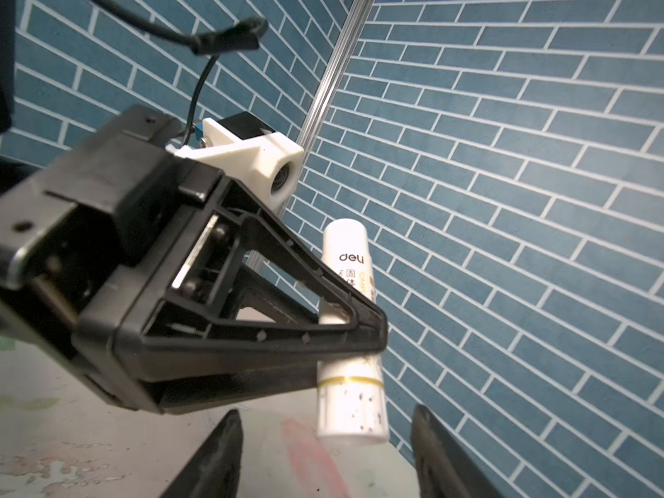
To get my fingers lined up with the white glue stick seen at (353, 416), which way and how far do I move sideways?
My estimate is 11 mm right.
